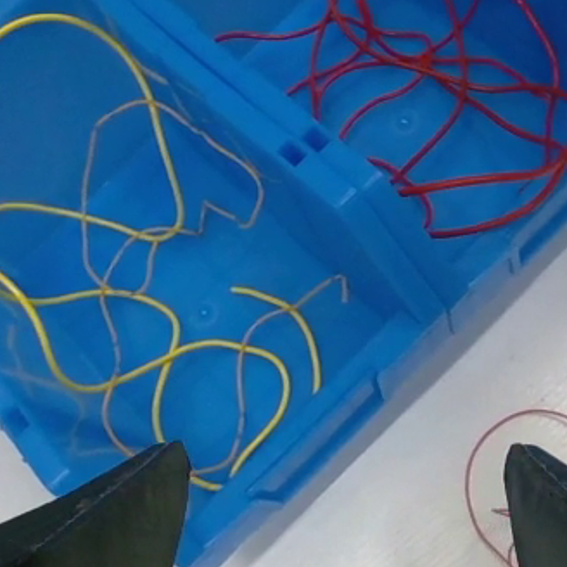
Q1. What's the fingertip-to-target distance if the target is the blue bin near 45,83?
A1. 287 millimetres.

